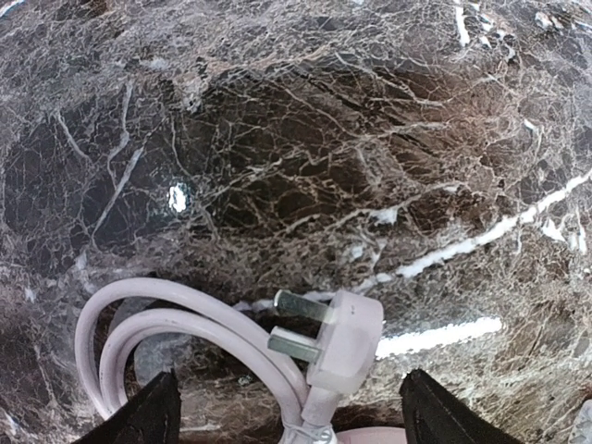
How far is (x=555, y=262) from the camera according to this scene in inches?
4.92

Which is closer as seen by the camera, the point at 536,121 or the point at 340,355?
the point at 340,355

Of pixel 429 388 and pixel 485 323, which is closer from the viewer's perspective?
pixel 429 388

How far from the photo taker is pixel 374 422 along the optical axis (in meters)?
0.126

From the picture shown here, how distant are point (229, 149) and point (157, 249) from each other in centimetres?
5.1

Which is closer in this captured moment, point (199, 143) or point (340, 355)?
point (340, 355)

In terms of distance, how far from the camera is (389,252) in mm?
125

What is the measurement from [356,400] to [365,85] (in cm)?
13.9

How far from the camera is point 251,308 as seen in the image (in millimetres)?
125

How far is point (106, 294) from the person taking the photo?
115 mm

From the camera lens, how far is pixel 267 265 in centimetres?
12.5

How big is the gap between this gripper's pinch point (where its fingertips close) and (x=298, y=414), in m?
0.023

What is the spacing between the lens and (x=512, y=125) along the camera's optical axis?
124 mm

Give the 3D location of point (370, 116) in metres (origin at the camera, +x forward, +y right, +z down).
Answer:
(0.124, 0.034, -0.044)

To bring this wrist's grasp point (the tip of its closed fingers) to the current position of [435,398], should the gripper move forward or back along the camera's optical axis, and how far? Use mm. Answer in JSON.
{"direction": "back", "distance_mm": 22}

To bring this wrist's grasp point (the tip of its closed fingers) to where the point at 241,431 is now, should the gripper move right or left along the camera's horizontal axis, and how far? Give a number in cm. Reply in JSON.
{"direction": "left", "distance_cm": 2.4}

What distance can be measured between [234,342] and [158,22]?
14.6 centimetres

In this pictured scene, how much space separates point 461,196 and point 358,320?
0.074 metres

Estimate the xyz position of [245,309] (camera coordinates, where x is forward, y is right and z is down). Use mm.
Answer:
(125, -17, 35)

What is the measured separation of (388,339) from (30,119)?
209mm

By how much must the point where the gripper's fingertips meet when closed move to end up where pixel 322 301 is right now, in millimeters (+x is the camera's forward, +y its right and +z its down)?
(33, 11, -23)

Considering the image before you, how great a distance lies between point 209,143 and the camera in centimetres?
12.4

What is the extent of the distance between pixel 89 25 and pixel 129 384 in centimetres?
18.5

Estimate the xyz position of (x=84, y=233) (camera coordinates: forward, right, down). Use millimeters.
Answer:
(125, -93, 5)

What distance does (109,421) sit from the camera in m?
0.059
